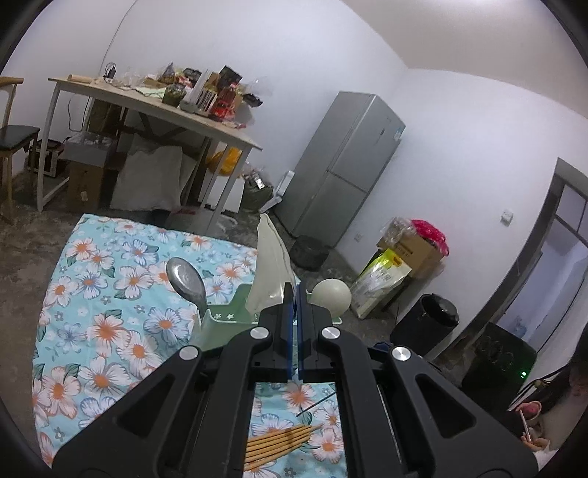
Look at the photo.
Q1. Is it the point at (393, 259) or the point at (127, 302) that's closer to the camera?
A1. point at (127, 302)

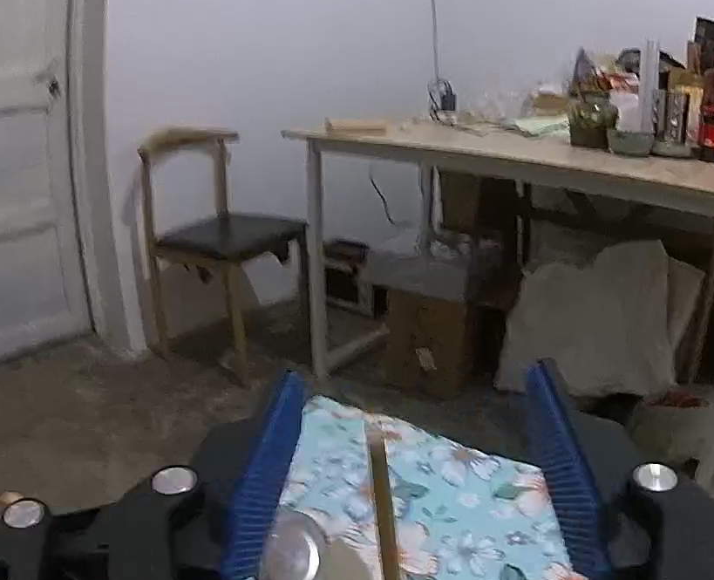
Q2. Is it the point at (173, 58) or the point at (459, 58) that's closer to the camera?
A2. point at (173, 58)

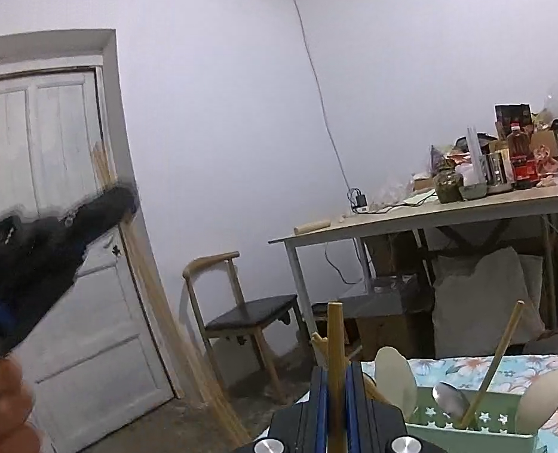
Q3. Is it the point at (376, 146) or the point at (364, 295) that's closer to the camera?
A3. point at (364, 295)

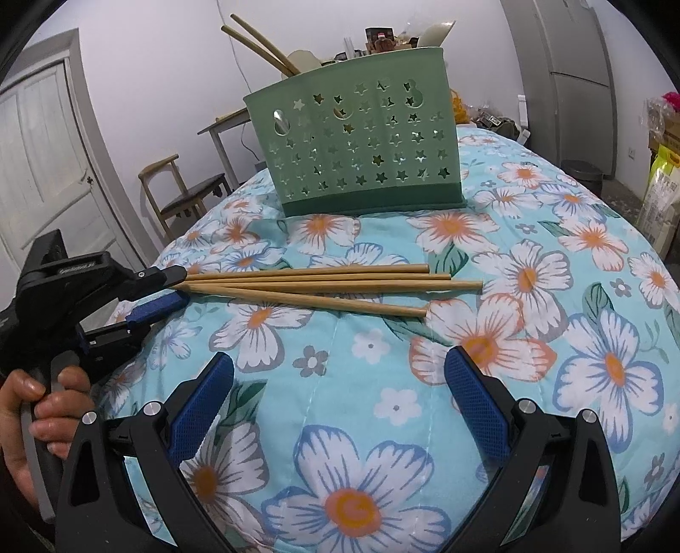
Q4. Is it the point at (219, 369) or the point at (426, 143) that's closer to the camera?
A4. point at (219, 369)

